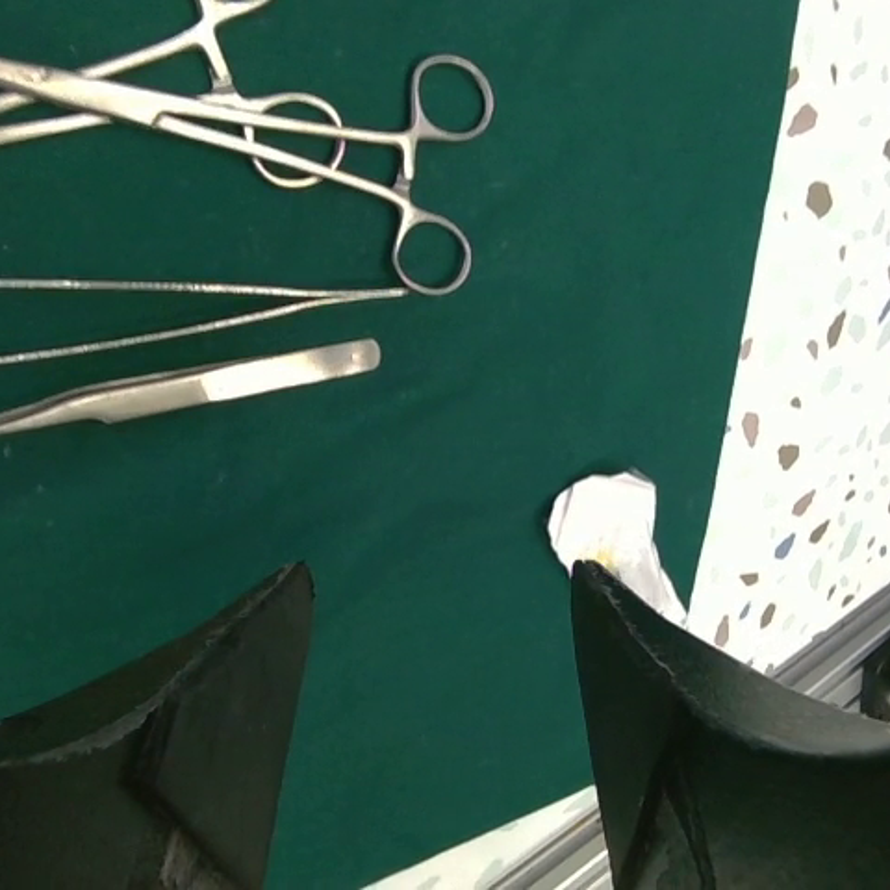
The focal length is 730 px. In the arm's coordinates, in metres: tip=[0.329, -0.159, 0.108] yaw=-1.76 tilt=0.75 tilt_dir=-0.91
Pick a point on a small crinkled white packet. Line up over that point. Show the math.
Small crinkled white packet: pixel (605, 518)
Going straight down, the gripper lands at: (296, 452)
Offset right in the picture ≈ 0.125 m
Offset up in the picture ≈ -0.047 m
Picture right, in the arm's axes = (cos(yaw), sin(yaw)) = (cos(-1.76), sin(-1.76)) = (-0.188, -0.982)
Picture up, in the arm's axes = (-sin(yaw), cos(yaw)) = (0.982, -0.188)
Move = offset right × picture right + offset up × picture up = 0.125 × (-0.188, -0.982) + (-0.047) × (0.982, -0.188) = (-0.070, -0.114) m
New position = tip + move = (0.329, -0.159) + (-0.070, -0.114) = (0.259, -0.273) m
Length of the move = √((-0.070)² + (-0.114)²) = 0.134 m
Lined up before the move (within 0.02 m)? 0.134 ≥ 0.02, so no
